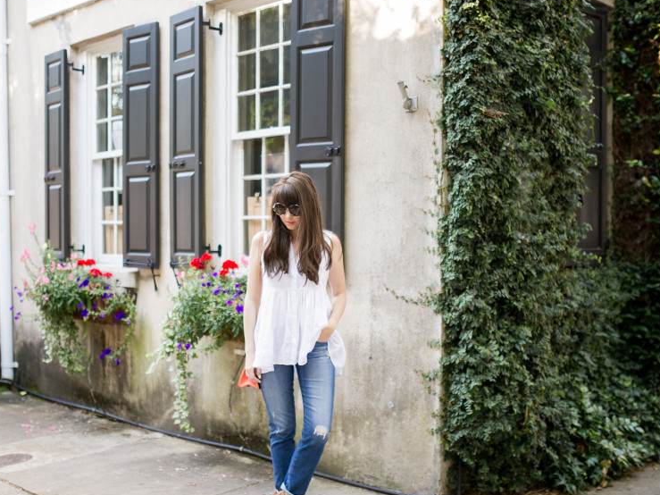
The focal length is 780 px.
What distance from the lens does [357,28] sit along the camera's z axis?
4.87 meters

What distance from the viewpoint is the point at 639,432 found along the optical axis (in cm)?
543

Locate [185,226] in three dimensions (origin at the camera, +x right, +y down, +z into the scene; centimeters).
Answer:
(-111, -16, 592)

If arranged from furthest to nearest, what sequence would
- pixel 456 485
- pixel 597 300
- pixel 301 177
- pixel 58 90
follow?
pixel 58 90 → pixel 597 300 → pixel 456 485 → pixel 301 177

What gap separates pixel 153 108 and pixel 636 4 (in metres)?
3.88

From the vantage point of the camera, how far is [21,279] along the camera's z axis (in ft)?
25.2

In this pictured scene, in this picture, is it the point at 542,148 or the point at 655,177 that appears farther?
the point at 655,177

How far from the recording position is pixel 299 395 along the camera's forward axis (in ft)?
17.1

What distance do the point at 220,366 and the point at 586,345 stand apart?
8.51 feet

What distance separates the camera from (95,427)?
6.35 m

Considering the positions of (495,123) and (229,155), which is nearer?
(495,123)

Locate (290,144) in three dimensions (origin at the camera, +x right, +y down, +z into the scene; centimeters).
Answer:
(-26, -68, 515)

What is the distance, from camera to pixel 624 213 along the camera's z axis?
20.3 feet

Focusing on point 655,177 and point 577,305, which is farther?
point 655,177

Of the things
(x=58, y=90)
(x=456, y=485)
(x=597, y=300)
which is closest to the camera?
(x=456, y=485)

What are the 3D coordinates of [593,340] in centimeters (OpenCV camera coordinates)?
(183, 65, 545)

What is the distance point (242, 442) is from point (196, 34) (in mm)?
3019

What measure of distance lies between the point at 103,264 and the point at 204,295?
1.98m

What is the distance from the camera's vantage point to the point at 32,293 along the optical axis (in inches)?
271

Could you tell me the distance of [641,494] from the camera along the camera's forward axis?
185 inches

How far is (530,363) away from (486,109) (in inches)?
59.8

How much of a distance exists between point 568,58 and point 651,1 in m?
1.62

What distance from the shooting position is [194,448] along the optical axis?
572 cm
